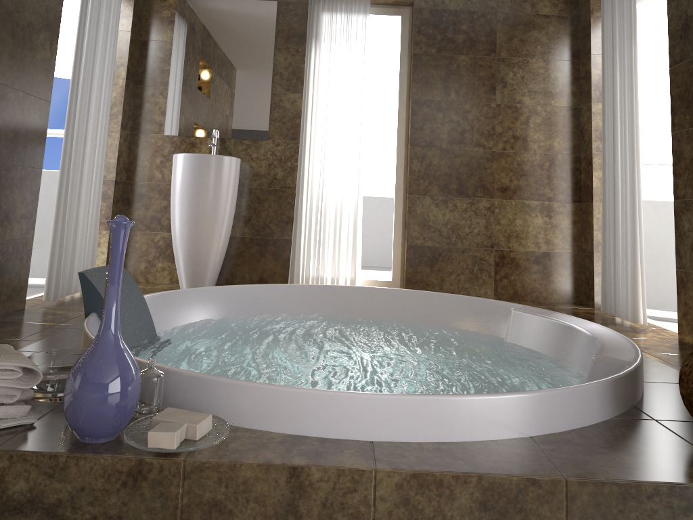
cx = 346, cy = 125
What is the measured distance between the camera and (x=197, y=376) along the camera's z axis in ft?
4.06

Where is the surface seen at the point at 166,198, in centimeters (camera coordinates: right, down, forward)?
(-131, 53, 426)

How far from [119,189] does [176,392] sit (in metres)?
3.17

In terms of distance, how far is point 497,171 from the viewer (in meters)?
4.31

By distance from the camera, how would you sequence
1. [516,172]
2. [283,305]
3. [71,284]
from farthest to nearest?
1. [516,172]
2. [71,284]
3. [283,305]

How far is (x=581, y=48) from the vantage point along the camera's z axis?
4418 millimetres

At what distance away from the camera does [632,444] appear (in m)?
1.19

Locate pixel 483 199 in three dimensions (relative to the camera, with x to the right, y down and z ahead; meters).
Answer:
(1.00, 0.54, 4.28)

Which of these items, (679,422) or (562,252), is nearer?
(679,422)

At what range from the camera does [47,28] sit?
3.07 metres

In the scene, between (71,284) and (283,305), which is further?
(71,284)

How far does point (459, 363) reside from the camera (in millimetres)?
1956

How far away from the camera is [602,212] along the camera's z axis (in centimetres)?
380

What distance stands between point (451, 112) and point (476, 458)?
3.40 meters

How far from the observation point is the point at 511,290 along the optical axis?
4.18 metres

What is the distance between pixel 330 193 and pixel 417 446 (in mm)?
3127

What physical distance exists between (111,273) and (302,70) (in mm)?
3354

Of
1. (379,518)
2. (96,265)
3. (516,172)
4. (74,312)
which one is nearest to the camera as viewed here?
(379,518)

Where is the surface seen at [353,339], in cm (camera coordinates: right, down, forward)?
(3, 82, 223)

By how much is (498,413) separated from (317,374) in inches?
27.7

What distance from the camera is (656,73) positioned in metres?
4.05

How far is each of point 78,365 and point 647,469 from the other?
3.50 ft

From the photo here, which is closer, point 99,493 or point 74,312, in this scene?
point 99,493
